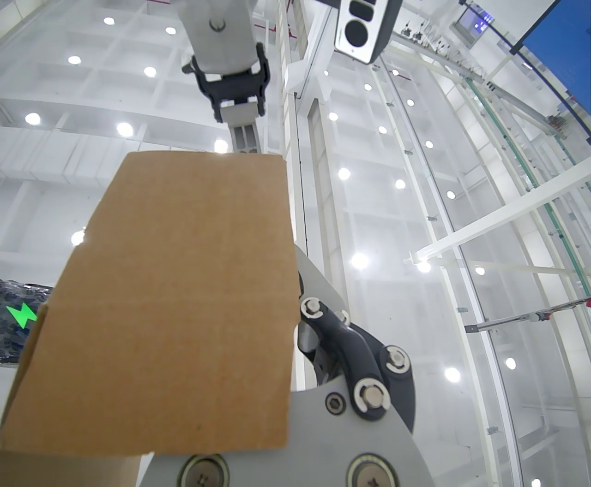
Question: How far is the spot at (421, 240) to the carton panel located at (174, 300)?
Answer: 5.52 m

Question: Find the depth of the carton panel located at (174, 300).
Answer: 0.06 m

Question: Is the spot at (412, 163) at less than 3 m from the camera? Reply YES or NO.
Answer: NO

